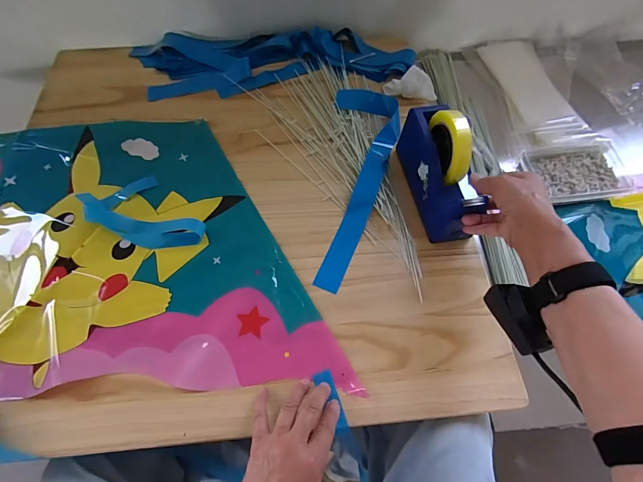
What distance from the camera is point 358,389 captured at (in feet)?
1.39

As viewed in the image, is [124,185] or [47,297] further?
[124,185]

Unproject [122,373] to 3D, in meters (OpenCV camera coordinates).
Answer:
(-0.261, 0.173, 0.444)

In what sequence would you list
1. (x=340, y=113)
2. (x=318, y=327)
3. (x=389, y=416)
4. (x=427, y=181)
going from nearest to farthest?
(x=389, y=416)
(x=318, y=327)
(x=427, y=181)
(x=340, y=113)

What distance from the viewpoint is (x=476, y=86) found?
775 mm

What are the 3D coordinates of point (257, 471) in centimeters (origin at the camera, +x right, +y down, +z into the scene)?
(-6.5, 23.5, 34.6)

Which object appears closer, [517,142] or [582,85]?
[517,142]

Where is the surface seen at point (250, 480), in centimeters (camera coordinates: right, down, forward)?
(-7.1, 24.2, 34.2)

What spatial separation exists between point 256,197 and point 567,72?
2.543 feet

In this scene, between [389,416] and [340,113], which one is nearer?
[389,416]

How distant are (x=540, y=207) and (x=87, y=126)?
0.73 m

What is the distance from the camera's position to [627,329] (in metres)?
0.25

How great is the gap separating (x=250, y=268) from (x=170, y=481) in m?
0.32

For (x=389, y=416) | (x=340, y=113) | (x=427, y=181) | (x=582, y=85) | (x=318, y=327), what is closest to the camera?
(x=389, y=416)

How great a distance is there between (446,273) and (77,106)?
73.9 cm

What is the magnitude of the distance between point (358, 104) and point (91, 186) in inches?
19.41

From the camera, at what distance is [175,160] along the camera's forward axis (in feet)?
1.98

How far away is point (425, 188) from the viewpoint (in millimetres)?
526

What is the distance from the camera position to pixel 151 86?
68.3cm

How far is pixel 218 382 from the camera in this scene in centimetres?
44.0

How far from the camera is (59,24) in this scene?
719mm

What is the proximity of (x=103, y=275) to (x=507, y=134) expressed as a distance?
2.589ft

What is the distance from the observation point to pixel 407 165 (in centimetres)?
57.2
